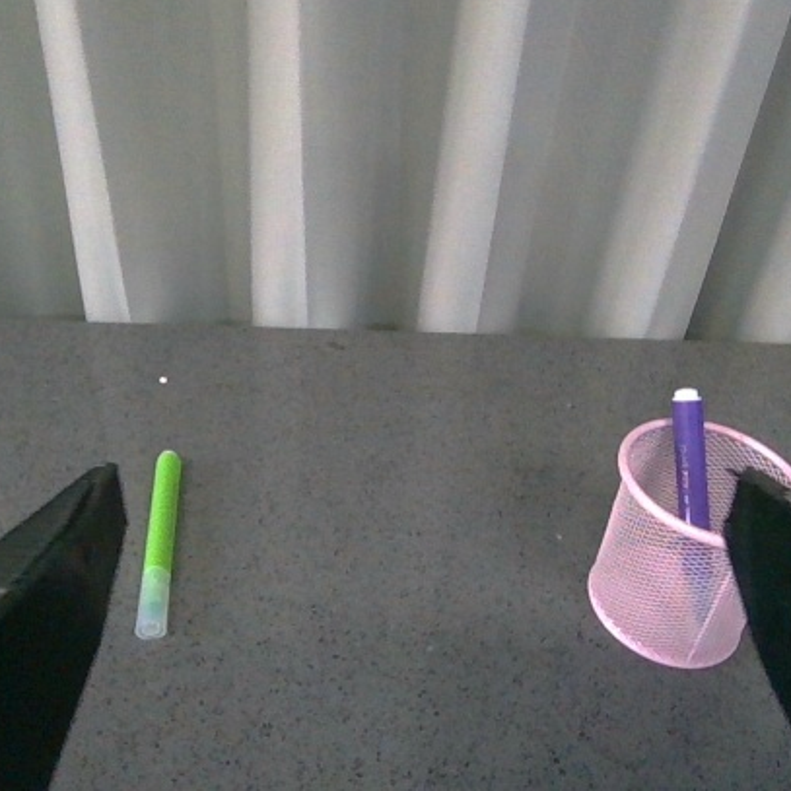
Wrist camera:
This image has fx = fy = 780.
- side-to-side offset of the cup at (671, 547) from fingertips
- Close to 14.2cm right.
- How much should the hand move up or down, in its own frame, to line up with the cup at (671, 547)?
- Move the gripper 19.6cm down.
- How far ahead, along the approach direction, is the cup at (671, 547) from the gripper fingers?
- Close to 18.5cm.
